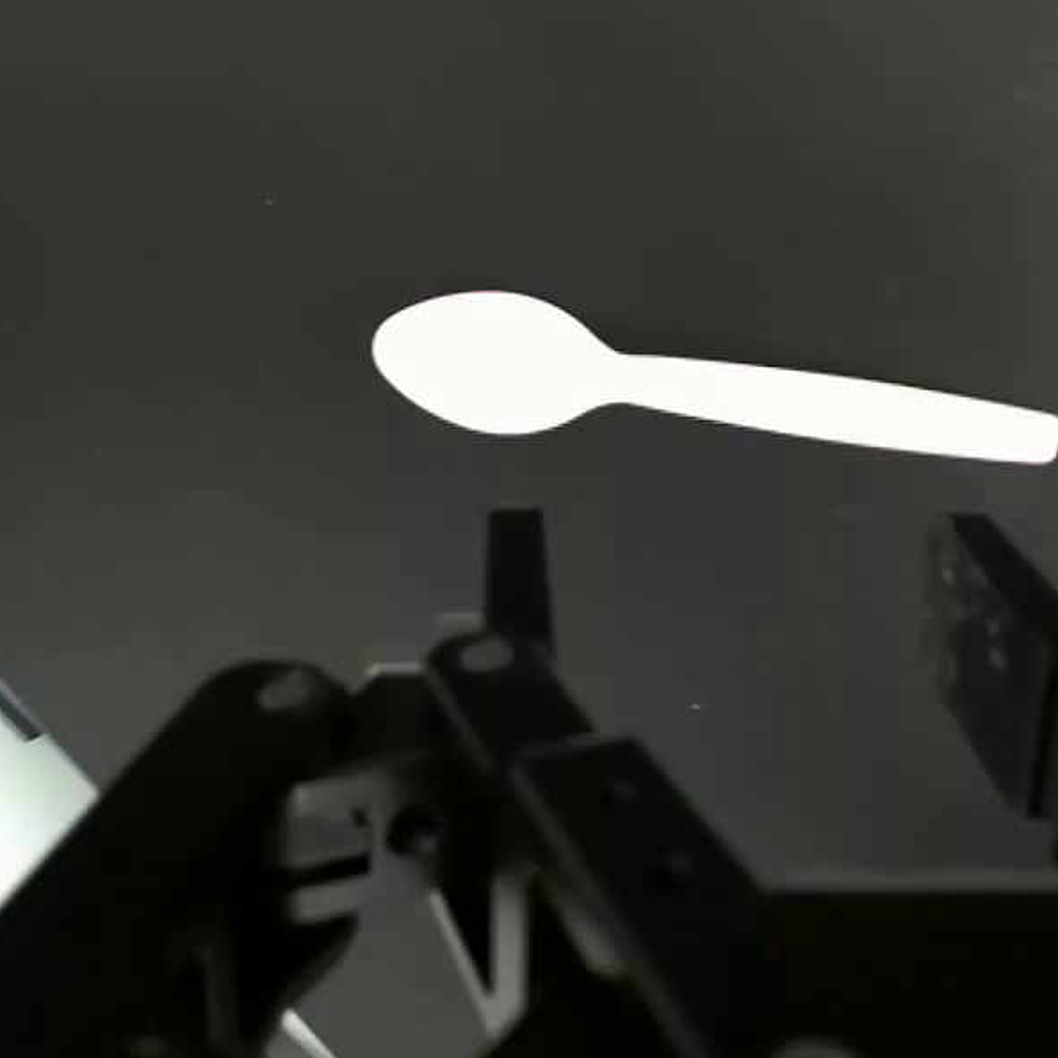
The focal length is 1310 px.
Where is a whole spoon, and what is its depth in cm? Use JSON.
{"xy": [838, 405], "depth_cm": 28.0}
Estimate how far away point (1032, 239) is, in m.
0.253
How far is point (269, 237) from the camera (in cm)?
31.2
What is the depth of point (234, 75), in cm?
29.8
